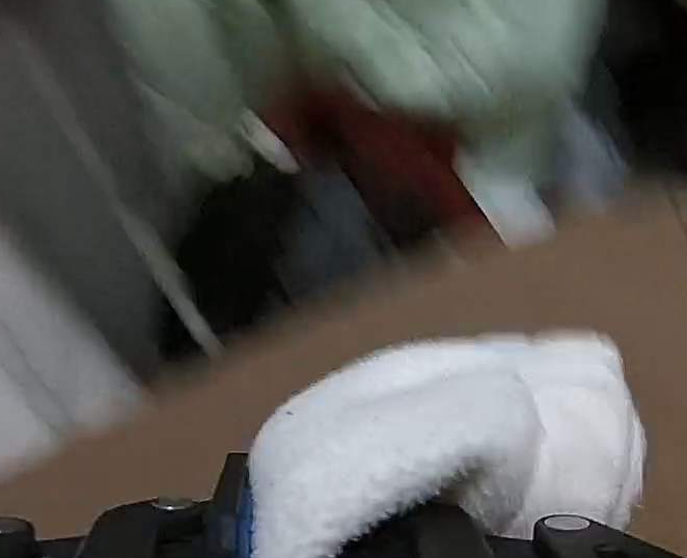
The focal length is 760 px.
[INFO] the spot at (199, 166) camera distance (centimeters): 74.9
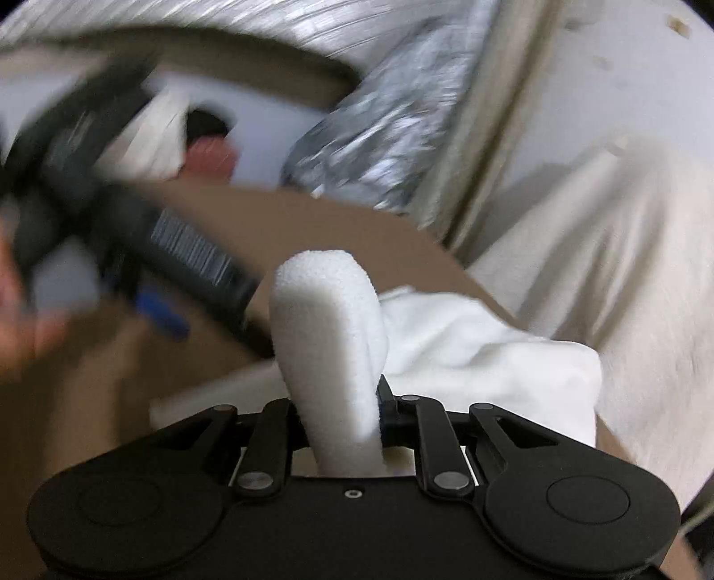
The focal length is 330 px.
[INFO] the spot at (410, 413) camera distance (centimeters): 9.6
